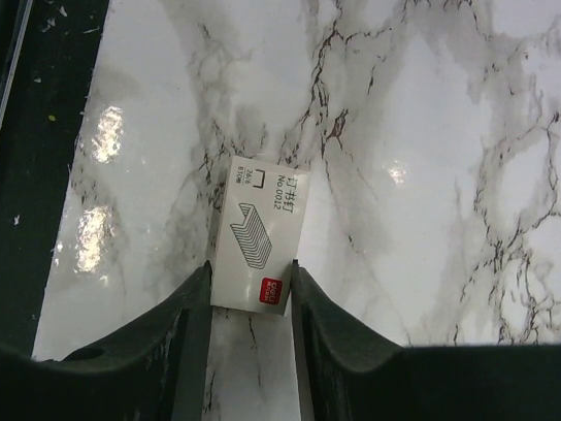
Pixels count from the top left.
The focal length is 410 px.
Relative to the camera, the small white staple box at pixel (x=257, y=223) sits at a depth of 6 inches.
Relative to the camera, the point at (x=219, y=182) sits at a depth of 6 inches.
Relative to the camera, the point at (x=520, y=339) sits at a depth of 7 inches.
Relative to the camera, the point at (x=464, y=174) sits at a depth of 7 inches.
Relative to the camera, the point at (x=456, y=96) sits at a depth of 8 inches.
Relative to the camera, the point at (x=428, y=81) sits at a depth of 7 inches.
